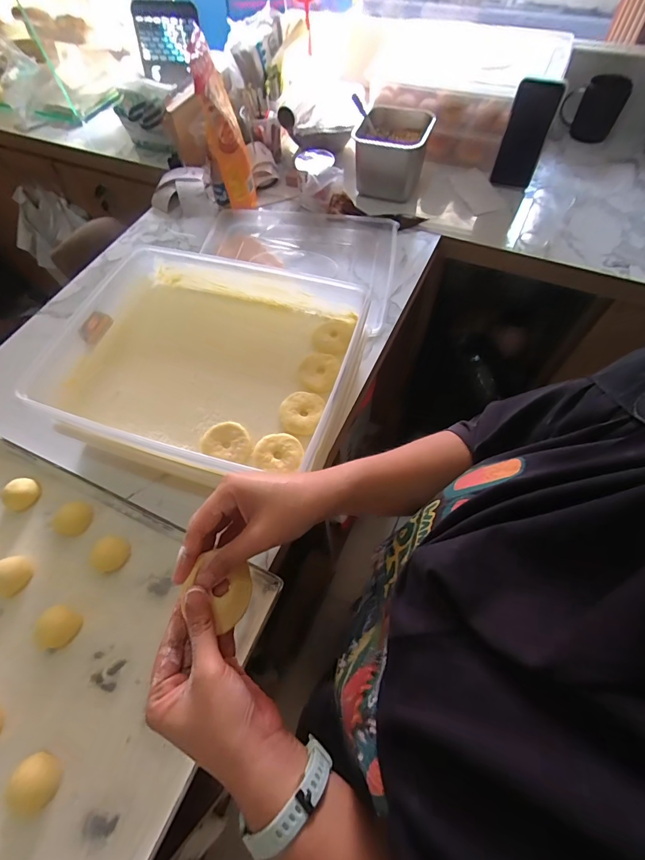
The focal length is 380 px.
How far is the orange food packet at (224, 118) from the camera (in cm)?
72.1
